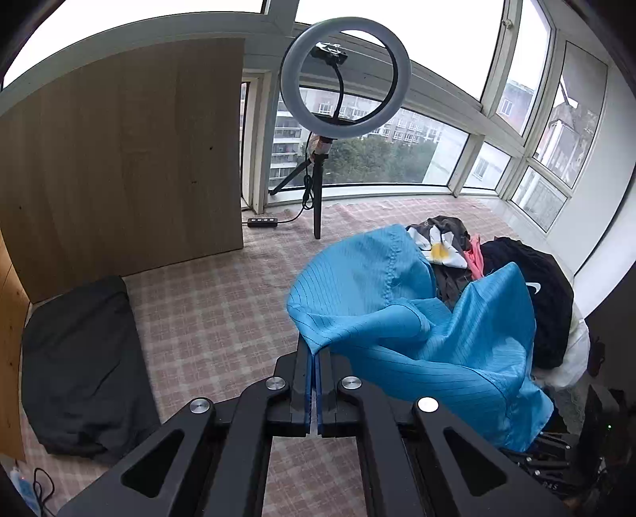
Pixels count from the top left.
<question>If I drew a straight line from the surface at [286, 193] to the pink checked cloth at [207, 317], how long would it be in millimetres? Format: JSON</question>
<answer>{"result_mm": 394}</answer>
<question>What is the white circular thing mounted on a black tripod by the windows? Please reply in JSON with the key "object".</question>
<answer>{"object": "ring light"}</answer>
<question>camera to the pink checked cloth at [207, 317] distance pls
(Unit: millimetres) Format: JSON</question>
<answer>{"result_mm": 349}</answer>
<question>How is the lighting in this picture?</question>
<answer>Bright daylight comes through the windows, leaving parts of the sky washed out to white.</answer>
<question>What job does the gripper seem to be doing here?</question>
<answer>Sorting or picking up laundry</answer>
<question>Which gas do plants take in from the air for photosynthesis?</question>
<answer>Carbon dioxide</answer>
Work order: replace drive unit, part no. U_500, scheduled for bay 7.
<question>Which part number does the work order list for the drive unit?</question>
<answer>U_500</answer>
